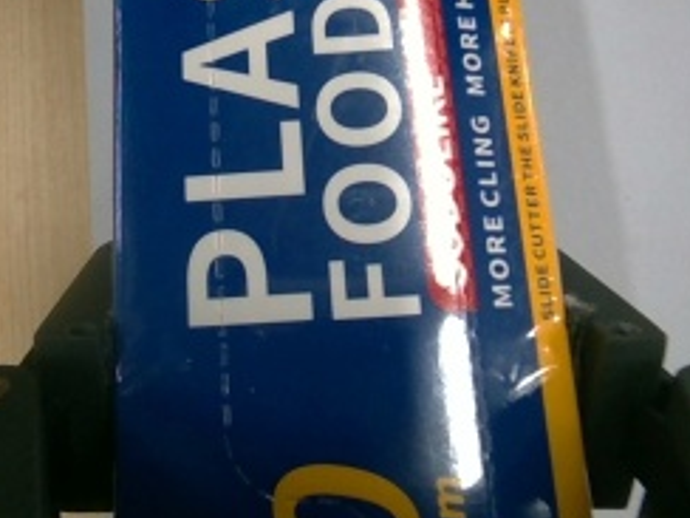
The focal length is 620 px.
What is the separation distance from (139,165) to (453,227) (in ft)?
0.111

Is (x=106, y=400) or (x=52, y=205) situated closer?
(x=106, y=400)

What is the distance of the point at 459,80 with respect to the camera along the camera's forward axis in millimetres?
67

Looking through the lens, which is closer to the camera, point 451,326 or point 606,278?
point 451,326

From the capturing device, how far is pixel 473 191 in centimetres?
6.6

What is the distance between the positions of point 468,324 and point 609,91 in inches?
5.15

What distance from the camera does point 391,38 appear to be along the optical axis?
67 millimetres

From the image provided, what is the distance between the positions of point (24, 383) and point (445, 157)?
1.98 inches

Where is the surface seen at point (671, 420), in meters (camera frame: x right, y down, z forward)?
(0.033, 0.016, 0.066)

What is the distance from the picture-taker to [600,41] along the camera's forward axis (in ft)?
0.568

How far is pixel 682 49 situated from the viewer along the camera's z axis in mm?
174

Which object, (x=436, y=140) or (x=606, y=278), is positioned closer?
(x=436, y=140)

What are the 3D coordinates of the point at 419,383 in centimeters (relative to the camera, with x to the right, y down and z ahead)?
(0.7, 1.3, 6.4)

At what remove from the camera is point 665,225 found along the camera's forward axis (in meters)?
0.165

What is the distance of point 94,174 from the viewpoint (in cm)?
16.0

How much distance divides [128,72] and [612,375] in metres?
0.062

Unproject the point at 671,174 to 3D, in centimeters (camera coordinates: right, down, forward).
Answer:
(8.4, -2.2, 16.7)

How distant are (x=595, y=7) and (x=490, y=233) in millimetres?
138

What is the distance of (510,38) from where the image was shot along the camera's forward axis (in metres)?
0.069

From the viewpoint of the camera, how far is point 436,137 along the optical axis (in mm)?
66

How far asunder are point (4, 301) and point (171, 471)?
0.135 meters
